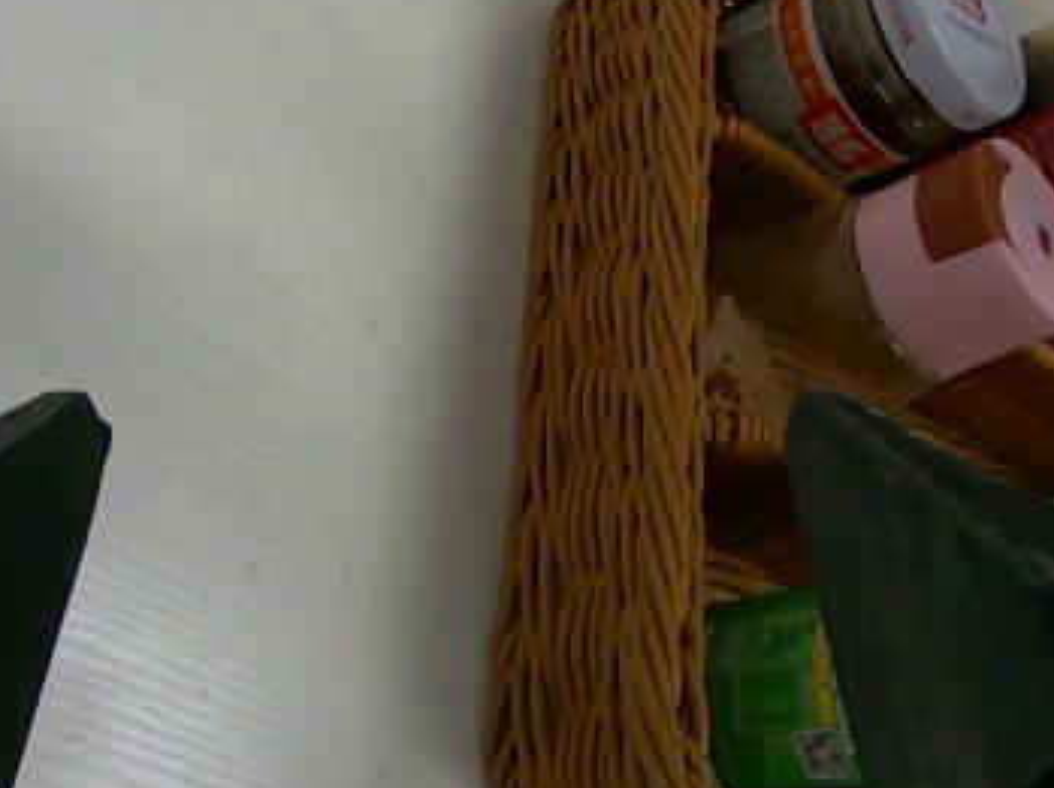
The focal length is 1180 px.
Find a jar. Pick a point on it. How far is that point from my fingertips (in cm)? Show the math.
Where the fingertips would meet: at (438, 419), depth: about 14.9 cm
Jar: at (910, 285), depth: about 26.2 cm
Ahead = object depth - fingertip depth = 26.2 - 14.9 = 11.3 cm
Right of the fingertips: about 10.2 cm
Down from the fingertips: about -1.7 cm
Distance = sqrt(ahead^2 + right^2 + down^2) = sqrt(11.3^2 + 10.2^2 + (-1.7)^2) = 15.3 cm
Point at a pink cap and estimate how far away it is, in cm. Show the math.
Pixel: (970, 255)
Edge pixels: (928, 171), (1014, 348)
Size in the image = sqrt((1014 - 928)^2 + (348 - 171)^2) = 197 px
True size: about 4.3 cm
Distance from the camera = focal length * true size / size in the image = 1180 * 4.3 / 197 = 25.8 cm
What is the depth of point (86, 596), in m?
0.218
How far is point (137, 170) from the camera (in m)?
0.257
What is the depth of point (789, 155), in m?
0.311
